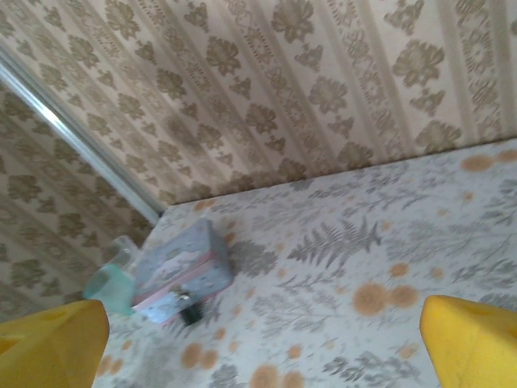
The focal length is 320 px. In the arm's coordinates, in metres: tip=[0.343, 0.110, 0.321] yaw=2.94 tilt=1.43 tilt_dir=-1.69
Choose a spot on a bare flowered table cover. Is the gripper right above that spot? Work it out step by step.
Bare flowered table cover: pixel (340, 256)
Going straight down, the gripper lands: below the image
Error right in the image ~ -0.030 m
Error up in the image ~ 0.288 m
Image right, in the arm's axes = (cos(yaw), sin(yaw)) = (cos(2.94), sin(2.94)) = (-0.980, 0.200)
Image up, in the arm's axes = (-sin(yaw), cos(yaw)) = (-0.200, -0.980)
Move = error right * image right + error up * image up = -0.030 * (-0.980, 0.200) + 0.288 * (-0.200, -0.980) = (-0.028, -0.288) m
Target = tip + move = (0.343, 0.110) + (-0.028, -0.288) = (0.315, -0.178) m
Length of the move = sqrt((-0.028)**2 + (-0.288)**2) = 0.289 m
Lined up (within 0.02 m)? 0.289 >= 0.02, so no
